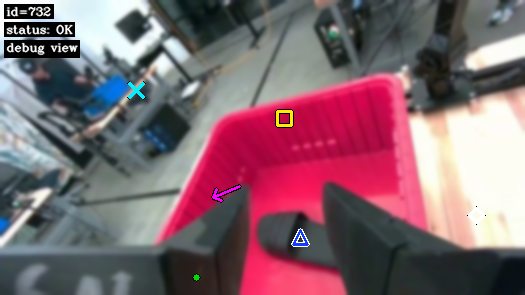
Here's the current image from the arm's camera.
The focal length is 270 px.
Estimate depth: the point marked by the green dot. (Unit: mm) 43
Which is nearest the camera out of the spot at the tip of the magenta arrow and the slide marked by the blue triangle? slide marked by the blue triangle
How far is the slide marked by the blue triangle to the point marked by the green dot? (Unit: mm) 473
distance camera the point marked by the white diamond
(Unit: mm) 457
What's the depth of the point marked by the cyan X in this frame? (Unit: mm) 3347
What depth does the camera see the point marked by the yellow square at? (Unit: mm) 637
